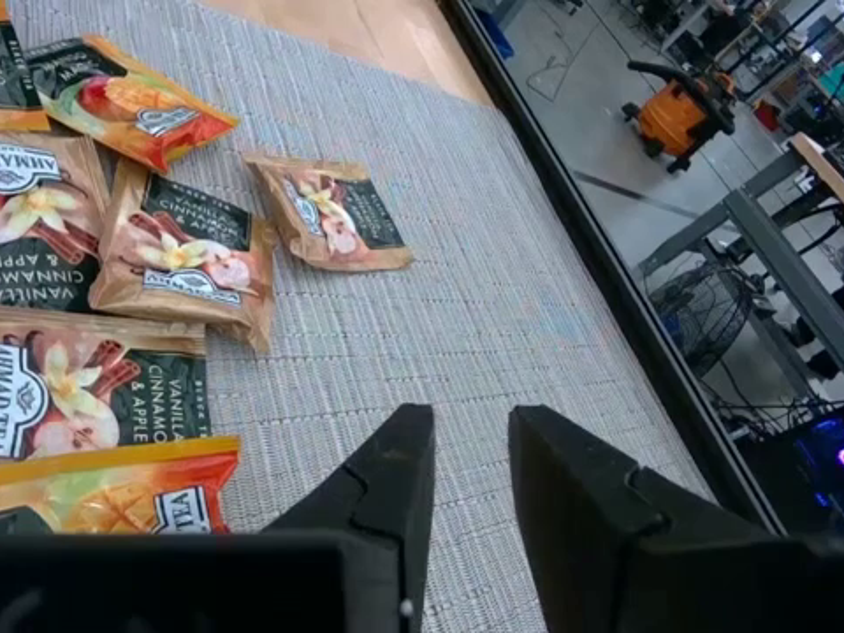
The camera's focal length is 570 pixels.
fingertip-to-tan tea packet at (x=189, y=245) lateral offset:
Left 9.6 centimetres
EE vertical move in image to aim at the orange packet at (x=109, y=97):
Up
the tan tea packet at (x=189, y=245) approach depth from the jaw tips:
11.4 centimetres
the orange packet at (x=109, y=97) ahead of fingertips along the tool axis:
15.0 centimetres
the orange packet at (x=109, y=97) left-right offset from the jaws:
Left 13.5 centimetres
